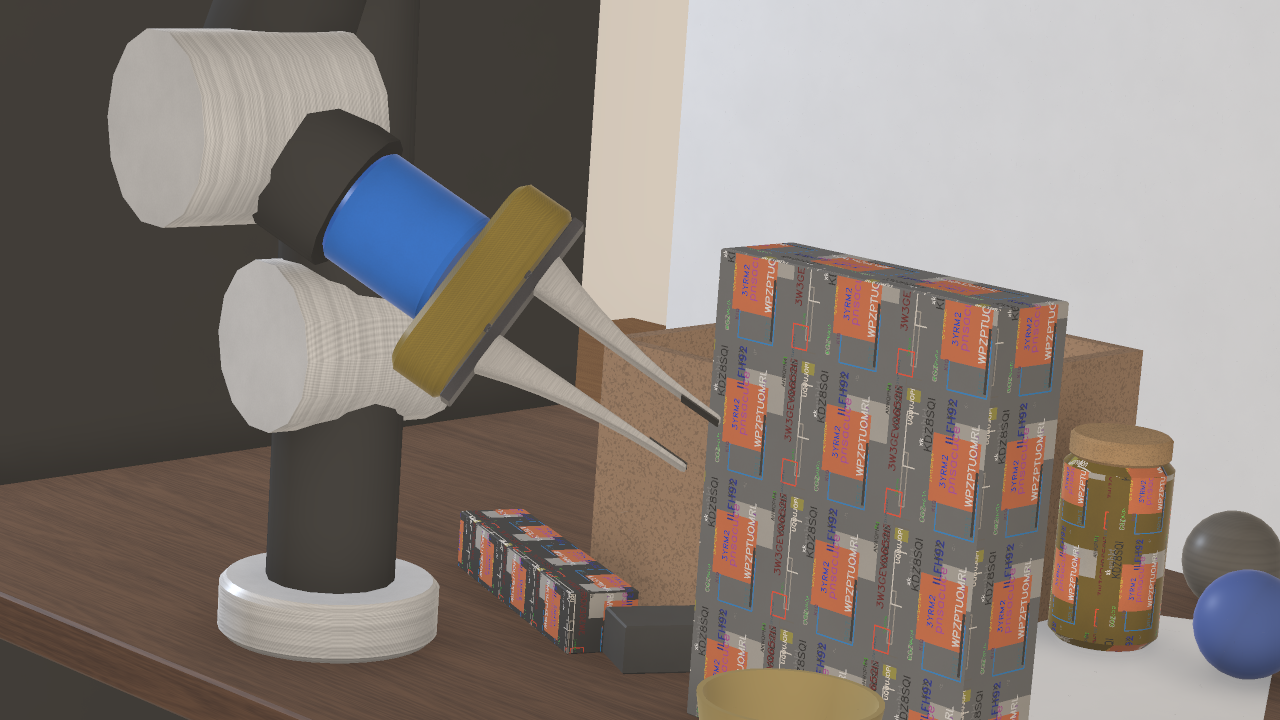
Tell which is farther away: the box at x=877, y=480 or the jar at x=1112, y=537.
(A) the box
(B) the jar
(B)
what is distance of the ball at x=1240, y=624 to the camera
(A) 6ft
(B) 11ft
(A)
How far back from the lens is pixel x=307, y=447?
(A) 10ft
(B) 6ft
(B)
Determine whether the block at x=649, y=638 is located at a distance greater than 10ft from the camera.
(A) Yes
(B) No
(B)
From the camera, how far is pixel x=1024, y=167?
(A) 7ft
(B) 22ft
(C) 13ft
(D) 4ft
(A)
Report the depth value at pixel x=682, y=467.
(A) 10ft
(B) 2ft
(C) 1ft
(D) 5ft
(D)
